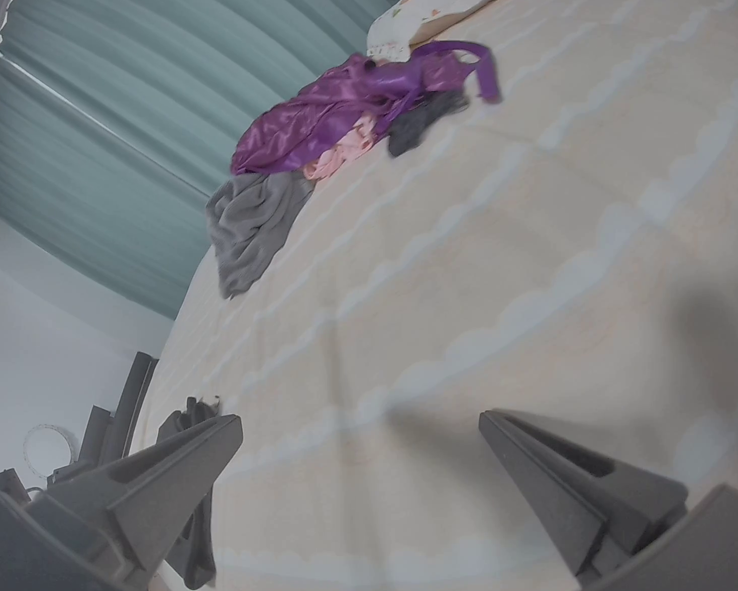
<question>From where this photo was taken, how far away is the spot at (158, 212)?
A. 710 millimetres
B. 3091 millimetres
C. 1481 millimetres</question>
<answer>C.</answer>
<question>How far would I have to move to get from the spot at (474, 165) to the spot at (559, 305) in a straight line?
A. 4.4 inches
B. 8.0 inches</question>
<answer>A.</answer>
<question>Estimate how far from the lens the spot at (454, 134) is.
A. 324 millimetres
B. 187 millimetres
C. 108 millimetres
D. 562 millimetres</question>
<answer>B.</answer>
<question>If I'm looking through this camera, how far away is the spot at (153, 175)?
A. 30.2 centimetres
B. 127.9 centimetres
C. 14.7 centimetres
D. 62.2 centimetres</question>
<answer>B.</answer>
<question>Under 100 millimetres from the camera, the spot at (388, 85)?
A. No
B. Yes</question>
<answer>A.</answer>
